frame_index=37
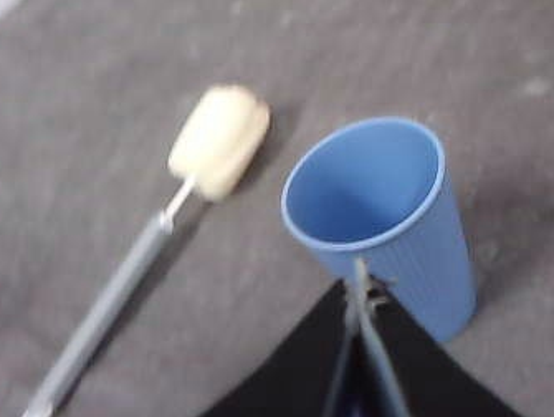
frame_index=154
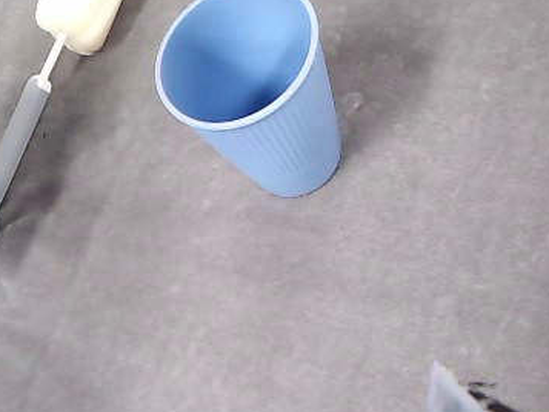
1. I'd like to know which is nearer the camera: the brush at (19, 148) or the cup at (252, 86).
The cup
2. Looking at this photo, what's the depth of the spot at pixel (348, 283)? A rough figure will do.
Approximately 38 centimeters
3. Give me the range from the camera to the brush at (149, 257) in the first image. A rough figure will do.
Approximately 53 centimeters
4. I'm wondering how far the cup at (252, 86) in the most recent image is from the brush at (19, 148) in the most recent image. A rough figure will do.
Approximately 19 centimeters
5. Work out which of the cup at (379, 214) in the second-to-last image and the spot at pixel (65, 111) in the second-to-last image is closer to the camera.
The cup at (379, 214) in the second-to-last image
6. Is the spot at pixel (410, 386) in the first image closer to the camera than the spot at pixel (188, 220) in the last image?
Yes
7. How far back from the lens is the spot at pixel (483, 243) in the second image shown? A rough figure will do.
Approximately 37 centimeters
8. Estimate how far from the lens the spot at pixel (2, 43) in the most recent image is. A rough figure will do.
Approximately 55 centimeters
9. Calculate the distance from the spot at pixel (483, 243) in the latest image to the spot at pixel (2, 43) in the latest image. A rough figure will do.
Approximately 40 centimeters
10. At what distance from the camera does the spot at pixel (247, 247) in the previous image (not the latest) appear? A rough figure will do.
Approximately 51 centimeters
